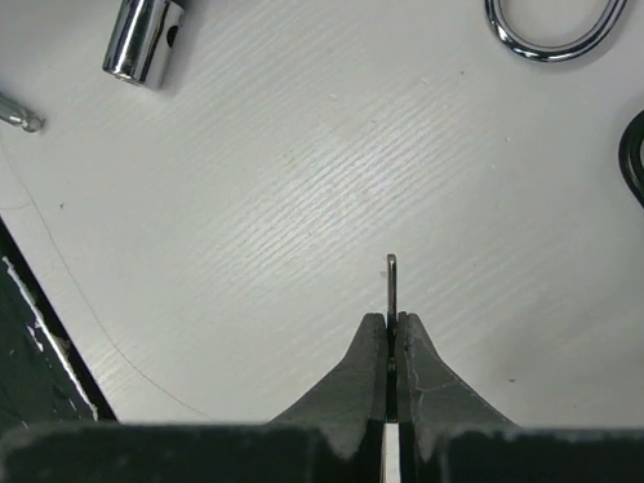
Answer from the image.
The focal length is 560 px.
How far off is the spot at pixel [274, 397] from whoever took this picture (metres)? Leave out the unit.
0.258

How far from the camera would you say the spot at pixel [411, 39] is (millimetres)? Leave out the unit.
240

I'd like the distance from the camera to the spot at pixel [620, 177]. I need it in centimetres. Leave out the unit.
21.1

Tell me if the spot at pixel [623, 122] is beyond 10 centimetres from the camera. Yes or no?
yes

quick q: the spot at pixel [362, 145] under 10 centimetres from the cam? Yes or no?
no

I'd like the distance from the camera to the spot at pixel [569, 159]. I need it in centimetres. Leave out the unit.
21.7

